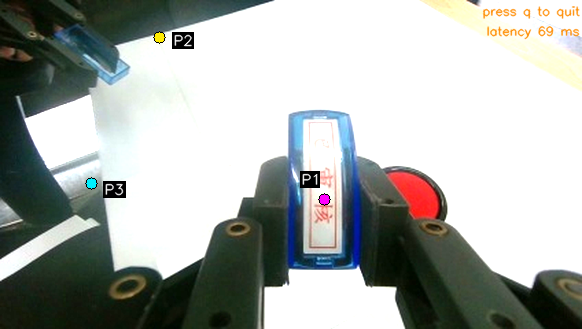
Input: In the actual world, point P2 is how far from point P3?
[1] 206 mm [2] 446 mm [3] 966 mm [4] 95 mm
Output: 3
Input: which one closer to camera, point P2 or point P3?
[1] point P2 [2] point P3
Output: 1
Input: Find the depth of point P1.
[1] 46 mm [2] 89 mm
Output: 2
